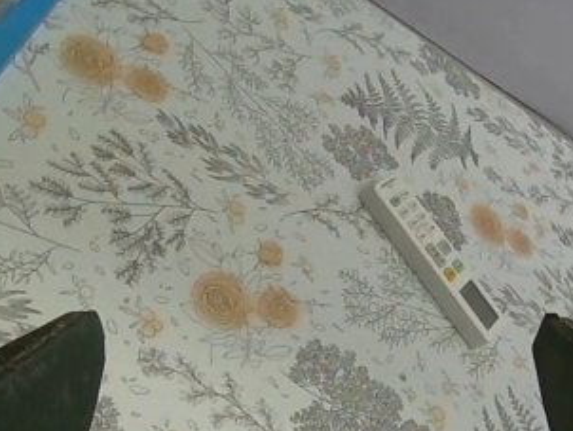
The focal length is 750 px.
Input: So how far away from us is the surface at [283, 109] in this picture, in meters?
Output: The depth is 0.577 meters.
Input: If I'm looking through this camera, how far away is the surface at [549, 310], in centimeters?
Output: 64.1 centimeters, roughly.
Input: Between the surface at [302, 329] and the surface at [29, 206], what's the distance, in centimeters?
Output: That's roughly 18.5 centimeters.
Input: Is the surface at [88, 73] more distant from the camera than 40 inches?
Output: no
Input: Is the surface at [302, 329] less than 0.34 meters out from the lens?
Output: no
